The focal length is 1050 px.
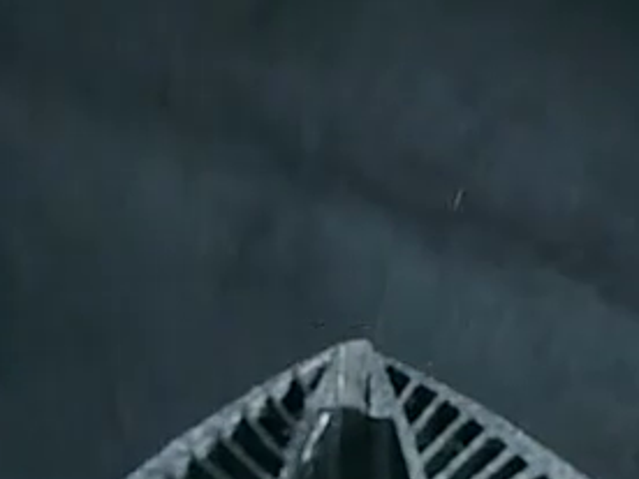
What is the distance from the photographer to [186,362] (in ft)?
0.638

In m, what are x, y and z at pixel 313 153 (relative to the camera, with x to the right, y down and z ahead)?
(-0.001, -0.018, 0.218)

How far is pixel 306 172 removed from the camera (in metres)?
0.216

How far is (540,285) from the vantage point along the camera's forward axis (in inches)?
8.17

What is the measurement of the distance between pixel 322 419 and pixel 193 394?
8.2 cm

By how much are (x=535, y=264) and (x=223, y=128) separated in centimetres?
7.0

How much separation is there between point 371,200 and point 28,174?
66 mm

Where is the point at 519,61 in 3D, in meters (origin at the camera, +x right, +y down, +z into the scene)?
(0.045, -0.041, 0.235)

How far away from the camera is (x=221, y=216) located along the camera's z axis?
209mm

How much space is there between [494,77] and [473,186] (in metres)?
0.030

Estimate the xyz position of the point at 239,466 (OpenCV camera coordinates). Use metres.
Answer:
(-0.008, 0.022, 0.106)

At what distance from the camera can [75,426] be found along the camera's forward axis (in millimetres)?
188

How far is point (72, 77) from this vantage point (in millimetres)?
222

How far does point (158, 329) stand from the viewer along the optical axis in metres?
0.197

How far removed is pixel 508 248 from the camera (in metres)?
0.211

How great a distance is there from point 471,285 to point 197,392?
5.6 cm

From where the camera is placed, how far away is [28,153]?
212 mm

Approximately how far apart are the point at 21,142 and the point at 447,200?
84 mm
